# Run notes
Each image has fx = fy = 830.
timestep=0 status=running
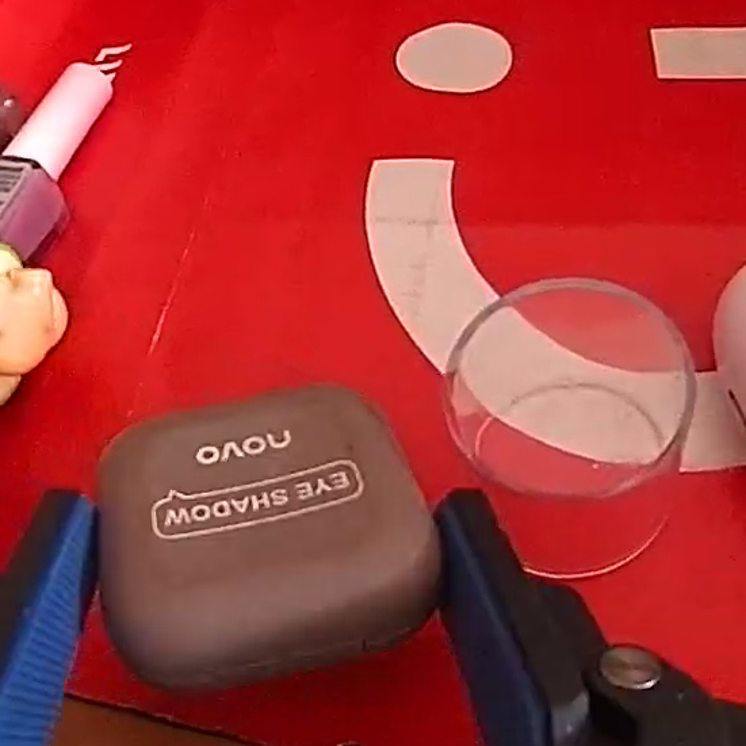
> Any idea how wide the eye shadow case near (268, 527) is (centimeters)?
Approximately 4.7 centimetres
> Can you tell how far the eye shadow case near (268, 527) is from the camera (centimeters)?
Approximately 11.1 centimetres
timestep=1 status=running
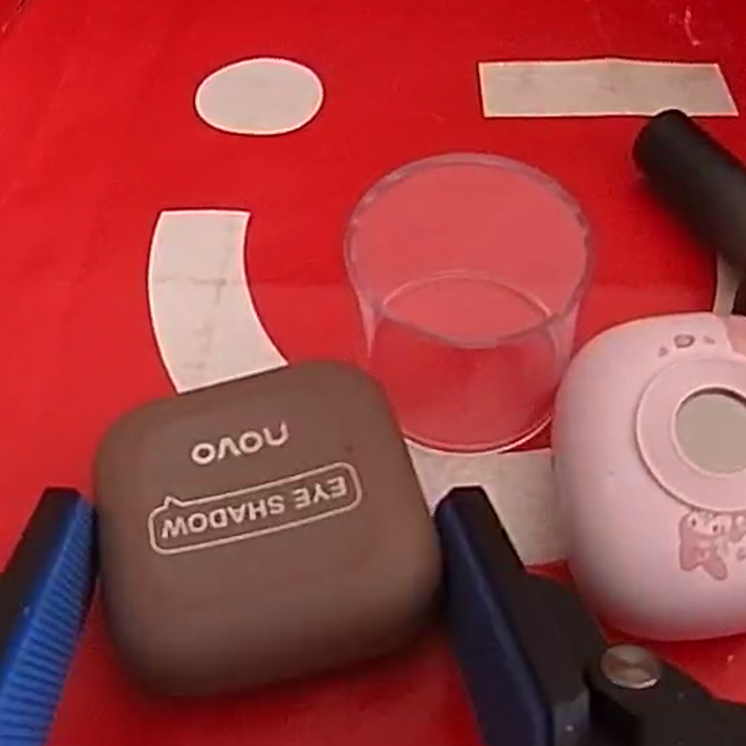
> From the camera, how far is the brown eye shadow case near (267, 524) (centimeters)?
Approximately 11.2 centimetres
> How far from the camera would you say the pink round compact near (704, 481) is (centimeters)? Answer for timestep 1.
Approximately 9.9 centimetres
